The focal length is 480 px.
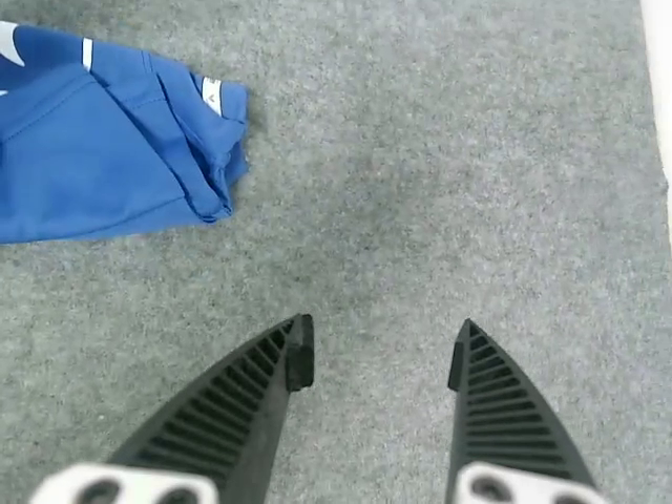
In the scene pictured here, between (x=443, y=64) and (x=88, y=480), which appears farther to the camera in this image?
(x=443, y=64)

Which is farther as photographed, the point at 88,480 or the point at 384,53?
the point at 384,53

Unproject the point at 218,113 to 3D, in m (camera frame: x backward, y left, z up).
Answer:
(-0.287, 0.068, 0.081)

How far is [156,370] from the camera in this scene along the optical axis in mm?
283

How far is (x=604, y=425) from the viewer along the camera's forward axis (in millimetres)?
382

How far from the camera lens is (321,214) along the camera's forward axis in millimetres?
329

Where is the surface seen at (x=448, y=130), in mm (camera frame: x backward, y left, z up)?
(-372, -91, 91)

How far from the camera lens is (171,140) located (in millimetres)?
284

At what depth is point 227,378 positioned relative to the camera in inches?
4.09

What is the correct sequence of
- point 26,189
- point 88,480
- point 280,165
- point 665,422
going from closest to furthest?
point 88,480 < point 26,189 < point 280,165 < point 665,422

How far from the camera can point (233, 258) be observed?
1.002ft

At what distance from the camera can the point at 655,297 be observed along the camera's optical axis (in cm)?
41.8

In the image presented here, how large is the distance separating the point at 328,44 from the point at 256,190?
0.404 feet

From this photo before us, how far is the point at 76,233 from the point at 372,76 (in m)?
0.228

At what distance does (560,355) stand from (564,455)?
0.332m

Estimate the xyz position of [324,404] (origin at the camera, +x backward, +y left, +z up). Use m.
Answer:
(-0.312, 0.005, -0.102)

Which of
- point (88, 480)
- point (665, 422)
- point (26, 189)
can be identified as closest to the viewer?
point (88, 480)

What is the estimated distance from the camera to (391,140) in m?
0.354

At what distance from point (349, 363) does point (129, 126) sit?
202 millimetres

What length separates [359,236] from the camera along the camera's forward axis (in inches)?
13.21

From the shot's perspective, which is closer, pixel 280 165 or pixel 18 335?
pixel 18 335

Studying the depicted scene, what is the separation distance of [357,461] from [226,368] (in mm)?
238

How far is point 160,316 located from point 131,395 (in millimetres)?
47
